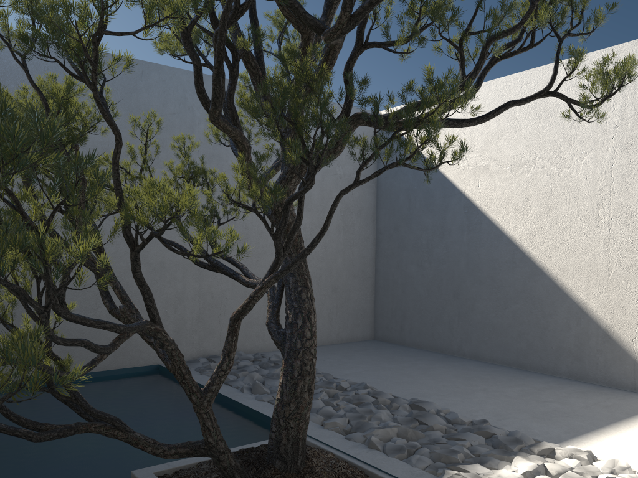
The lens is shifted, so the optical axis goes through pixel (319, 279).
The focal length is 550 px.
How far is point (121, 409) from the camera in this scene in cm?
385

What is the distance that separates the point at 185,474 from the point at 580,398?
300 cm

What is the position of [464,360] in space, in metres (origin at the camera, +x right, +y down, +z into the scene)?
(1.46, 0.82, 5.55)

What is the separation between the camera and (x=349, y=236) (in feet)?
21.1

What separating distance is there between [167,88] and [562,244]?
3.81 m

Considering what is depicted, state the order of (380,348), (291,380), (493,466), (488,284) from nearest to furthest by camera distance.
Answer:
(291,380) < (493,466) < (488,284) < (380,348)

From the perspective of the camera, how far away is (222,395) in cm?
411

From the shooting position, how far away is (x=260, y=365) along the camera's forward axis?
201 inches

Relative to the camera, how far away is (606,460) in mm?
2803

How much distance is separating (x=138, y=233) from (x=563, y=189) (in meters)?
4.27

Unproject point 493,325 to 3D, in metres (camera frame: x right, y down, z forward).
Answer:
(1.70, 0.46, 5.38)

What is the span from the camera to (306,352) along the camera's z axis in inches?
94.9

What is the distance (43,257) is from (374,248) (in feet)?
19.0

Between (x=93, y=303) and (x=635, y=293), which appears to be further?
(x=93, y=303)

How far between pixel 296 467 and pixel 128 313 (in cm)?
104

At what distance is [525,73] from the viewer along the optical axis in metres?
5.04

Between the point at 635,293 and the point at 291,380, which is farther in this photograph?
the point at 635,293

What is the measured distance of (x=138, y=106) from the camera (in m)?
4.91

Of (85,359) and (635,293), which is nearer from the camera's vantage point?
(635,293)

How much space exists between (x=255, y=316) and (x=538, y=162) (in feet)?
10.2

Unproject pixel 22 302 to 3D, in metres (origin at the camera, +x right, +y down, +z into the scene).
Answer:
(-1.07, 0.09, 1.98)

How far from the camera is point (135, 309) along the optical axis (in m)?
1.98

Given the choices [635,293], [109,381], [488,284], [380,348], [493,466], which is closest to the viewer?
[493,466]
